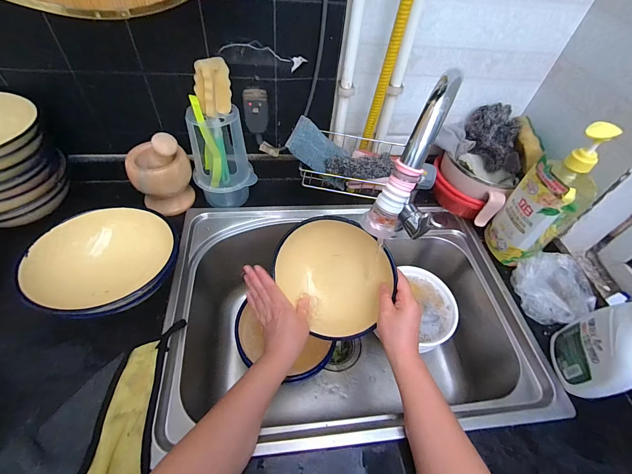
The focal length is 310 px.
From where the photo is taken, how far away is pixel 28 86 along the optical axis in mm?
482

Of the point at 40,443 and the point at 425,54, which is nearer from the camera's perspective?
the point at 40,443

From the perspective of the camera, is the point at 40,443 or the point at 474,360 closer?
the point at 40,443

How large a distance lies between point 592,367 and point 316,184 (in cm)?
46.6

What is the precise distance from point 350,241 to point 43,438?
47.5 cm

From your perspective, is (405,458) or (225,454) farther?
(405,458)

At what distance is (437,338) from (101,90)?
0.770 m

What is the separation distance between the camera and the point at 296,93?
0.584m

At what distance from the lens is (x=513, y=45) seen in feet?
1.820

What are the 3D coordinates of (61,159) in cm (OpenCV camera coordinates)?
(-43.8, -13.4, 53.7)

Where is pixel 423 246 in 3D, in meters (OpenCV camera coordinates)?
(0.229, 0.020, 0.662)

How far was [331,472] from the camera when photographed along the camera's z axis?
0.380 m

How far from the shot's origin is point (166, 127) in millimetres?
590

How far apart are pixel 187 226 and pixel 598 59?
0.757 meters

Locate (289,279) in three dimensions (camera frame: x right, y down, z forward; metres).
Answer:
(-0.047, 0.077, 0.558)

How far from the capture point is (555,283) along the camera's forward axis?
0.561 m

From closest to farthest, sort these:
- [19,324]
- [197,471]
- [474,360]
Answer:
[197,471] < [19,324] < [474,360]

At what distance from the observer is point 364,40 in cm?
51.8

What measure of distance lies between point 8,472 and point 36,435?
0.036 meters

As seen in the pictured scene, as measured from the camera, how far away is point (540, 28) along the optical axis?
1.761 feet

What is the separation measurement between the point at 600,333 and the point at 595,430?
138 mm

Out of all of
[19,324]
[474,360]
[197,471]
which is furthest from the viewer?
[474,360]

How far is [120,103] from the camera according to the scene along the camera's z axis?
2.022ft
